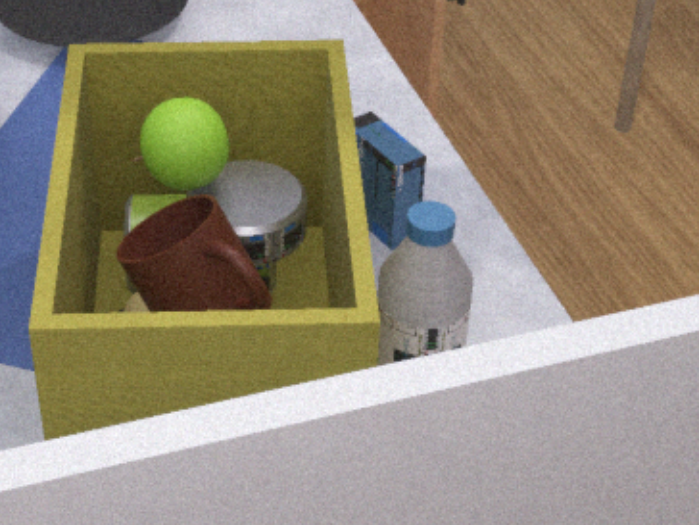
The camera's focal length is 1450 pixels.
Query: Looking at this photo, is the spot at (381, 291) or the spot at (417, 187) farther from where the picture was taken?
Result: the spot at (417, 187)
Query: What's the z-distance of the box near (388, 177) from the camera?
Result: 110.4 centimetres
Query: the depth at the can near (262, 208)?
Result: 99.4 centimetres
